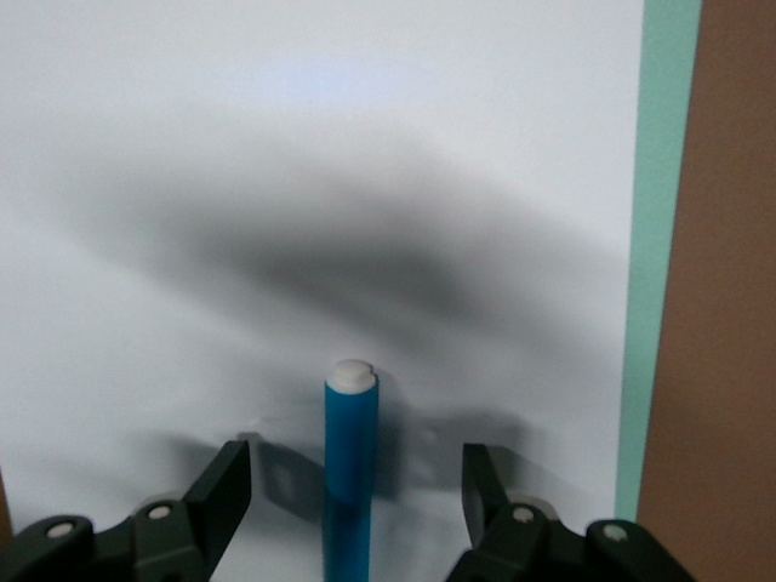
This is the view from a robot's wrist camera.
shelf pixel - no shelf in this image
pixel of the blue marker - (348, 473)
